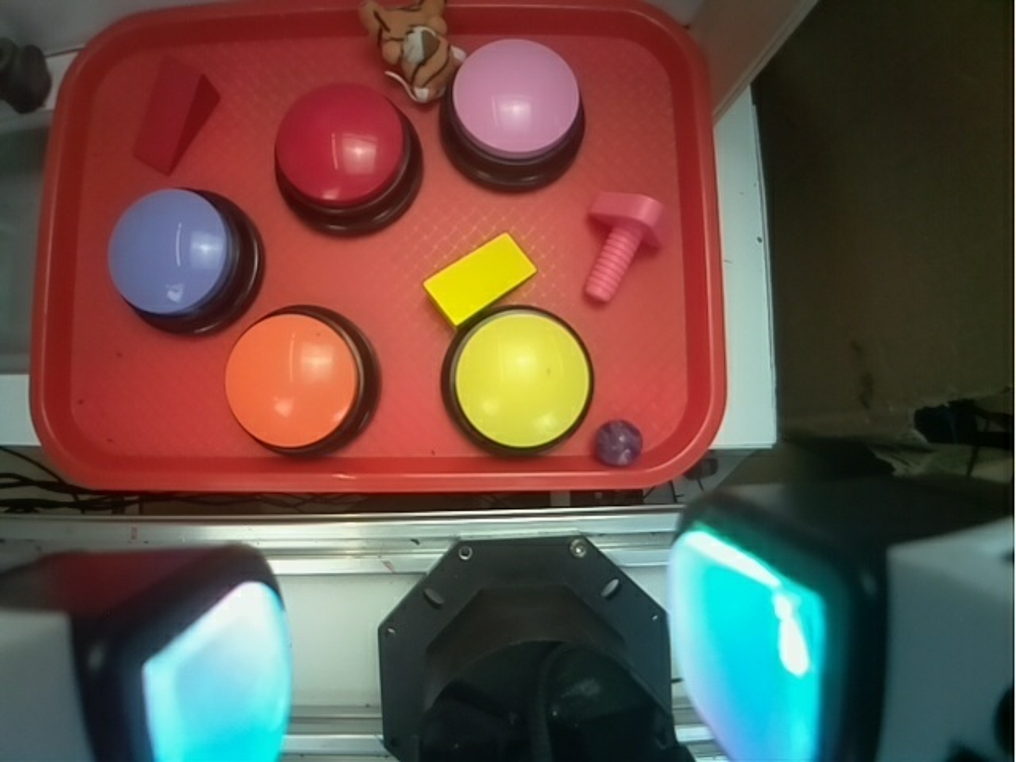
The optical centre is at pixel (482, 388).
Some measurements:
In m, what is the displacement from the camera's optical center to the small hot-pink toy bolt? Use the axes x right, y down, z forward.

(0.076, -0.083, 0.295)

